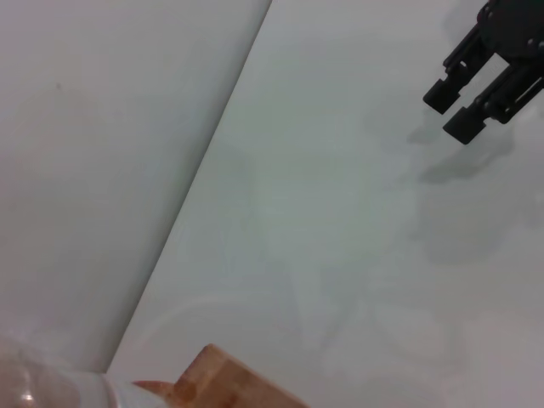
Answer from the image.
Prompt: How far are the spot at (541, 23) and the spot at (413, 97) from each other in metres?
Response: 0.151 metres.

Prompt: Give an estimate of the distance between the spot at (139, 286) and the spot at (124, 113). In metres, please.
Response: 0.137 metres.

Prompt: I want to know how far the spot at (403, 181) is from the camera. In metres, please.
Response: 0.374 metres.

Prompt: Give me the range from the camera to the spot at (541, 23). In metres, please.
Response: 0.259 metres.

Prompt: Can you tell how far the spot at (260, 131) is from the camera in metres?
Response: 0.455 metres.

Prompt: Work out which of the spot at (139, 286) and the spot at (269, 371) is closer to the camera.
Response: The spot at (269, 371).

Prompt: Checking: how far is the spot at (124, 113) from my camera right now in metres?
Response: 0.386 metres.

